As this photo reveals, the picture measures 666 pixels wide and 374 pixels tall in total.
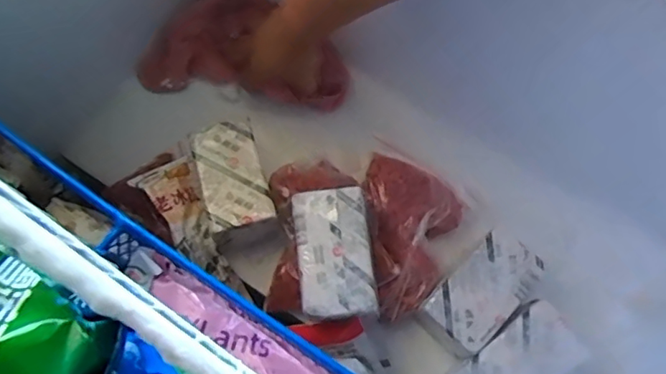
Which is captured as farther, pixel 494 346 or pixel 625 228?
pixel 625 228

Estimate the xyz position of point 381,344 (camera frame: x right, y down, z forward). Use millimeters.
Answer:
(49, 160, 540)

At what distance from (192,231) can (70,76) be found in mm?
207

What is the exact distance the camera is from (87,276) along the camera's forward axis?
0.419 feet

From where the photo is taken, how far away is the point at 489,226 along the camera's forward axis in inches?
23.88

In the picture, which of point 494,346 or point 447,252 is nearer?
point 494,346

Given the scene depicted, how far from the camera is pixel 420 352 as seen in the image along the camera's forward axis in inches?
21.54

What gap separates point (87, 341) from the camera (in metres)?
0.127

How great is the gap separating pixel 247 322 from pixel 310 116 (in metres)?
0.331

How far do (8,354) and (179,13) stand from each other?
1.895 ft

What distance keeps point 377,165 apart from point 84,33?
1.105ft

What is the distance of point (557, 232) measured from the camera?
1.963ft

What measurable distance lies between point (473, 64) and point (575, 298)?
28.1cm

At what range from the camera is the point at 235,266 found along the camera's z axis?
570mm

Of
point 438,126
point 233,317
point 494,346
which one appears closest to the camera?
point 233,317

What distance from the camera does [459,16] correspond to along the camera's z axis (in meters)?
0.597

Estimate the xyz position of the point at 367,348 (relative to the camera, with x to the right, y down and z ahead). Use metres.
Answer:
(0.034, 0.160, 0.527)

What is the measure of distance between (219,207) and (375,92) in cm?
22.2

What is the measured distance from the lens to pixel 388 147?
2.023 ft

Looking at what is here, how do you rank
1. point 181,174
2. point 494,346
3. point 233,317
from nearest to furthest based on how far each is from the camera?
point 233,317 < point 494,346 < point 181,174

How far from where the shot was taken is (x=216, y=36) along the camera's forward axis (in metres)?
0.661

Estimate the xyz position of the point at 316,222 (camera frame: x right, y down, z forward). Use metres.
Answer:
(-0.016, 0.033, 0.501)

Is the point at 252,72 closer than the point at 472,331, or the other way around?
the point at 472,331
